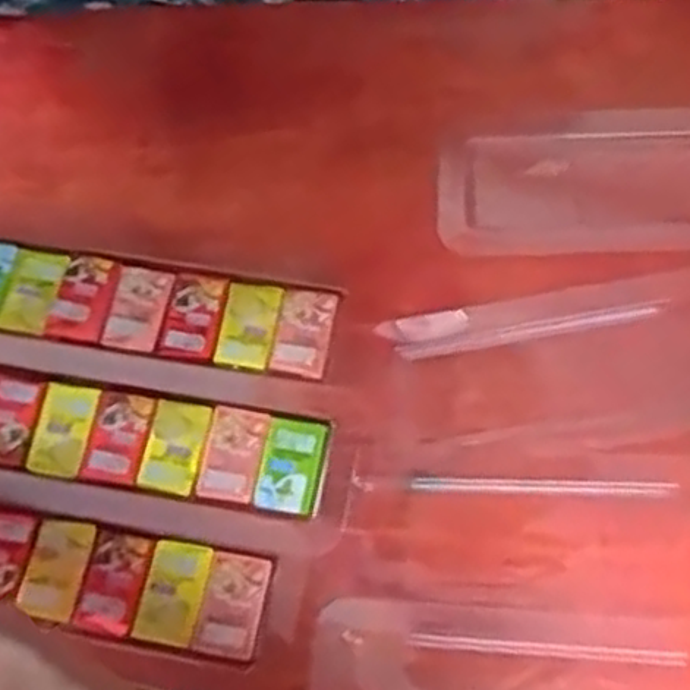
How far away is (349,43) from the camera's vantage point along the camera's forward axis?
1.011 ft

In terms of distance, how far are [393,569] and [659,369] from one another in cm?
9.5

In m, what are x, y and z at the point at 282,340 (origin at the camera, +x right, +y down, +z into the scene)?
(-0.018, -0.002, 0.279)

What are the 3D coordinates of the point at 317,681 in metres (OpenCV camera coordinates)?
(-0.006, 0.088, 0.258)

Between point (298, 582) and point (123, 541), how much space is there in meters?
0.050

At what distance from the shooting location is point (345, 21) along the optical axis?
31.1 centimetres

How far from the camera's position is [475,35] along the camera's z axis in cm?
30.0

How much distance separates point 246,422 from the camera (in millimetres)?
275

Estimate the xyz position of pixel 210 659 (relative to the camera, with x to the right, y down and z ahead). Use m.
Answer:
(-0.034, 0.082, 0.263)

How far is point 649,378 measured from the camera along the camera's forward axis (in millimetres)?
263

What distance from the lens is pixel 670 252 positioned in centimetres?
27.1

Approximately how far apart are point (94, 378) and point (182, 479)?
0.135 ft

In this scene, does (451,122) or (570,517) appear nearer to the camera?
(570,517)

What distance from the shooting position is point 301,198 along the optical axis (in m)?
0.294

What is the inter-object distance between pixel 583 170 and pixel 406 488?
112 mm

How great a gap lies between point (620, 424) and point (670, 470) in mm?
19

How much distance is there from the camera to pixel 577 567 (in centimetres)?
25.8

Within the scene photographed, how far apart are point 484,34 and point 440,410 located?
0.128m

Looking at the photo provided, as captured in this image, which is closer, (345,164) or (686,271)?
(686,271)

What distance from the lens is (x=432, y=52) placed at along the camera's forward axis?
30.1 centimetres
